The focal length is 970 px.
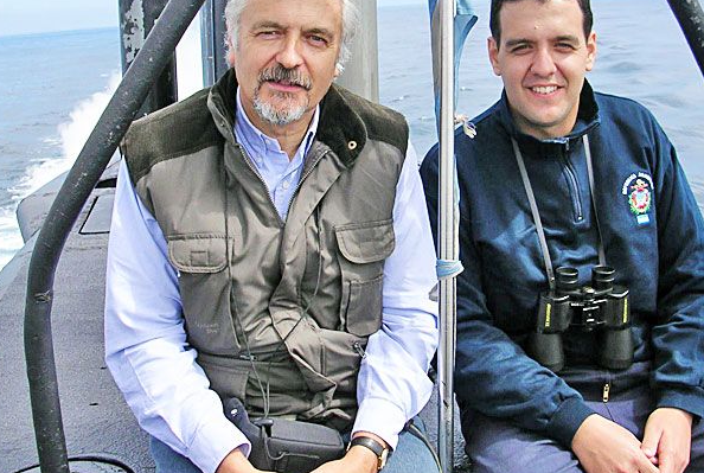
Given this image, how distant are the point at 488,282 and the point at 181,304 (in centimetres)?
65

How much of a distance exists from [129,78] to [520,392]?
960 millimetres

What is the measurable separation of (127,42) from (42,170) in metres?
7.25

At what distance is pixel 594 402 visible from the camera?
204cm

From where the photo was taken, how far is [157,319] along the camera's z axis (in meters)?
1.81

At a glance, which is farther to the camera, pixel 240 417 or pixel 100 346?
pixel 100 346

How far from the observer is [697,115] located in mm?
10726

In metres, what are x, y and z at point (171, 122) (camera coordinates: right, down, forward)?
(-0.34, -0.21, 1.82)

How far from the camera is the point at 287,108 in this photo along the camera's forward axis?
1777 mm

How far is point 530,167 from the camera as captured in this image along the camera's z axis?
2.06 metres

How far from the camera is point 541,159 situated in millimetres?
2054

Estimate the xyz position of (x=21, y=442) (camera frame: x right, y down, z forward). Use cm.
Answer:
(-83, 52, 248)

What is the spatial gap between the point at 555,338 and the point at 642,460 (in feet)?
0.99

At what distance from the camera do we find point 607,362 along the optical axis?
204cm

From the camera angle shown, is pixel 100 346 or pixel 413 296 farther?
pixel 100 346

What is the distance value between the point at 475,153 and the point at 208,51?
2.31m

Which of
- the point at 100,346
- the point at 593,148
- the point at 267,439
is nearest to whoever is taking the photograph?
the point at 267,439

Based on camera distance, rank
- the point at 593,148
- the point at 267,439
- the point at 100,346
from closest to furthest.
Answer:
the point at 267,439, the point at 593,148, the point at 100,346

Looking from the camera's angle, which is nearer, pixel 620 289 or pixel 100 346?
pixel 620 289

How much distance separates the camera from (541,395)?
192 cm

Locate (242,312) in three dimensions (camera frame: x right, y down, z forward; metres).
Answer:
(-0.20, 0.14, 1.79)

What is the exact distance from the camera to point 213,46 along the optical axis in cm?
393

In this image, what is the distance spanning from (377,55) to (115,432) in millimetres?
1250
